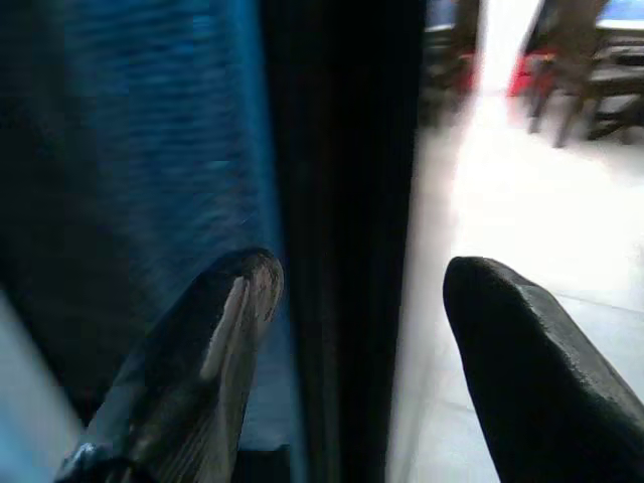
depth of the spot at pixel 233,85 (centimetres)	19
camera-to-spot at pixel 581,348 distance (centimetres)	6
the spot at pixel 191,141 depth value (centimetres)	20
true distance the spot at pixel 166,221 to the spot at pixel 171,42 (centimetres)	10
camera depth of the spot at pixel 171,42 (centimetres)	18
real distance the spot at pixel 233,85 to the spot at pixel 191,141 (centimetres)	4
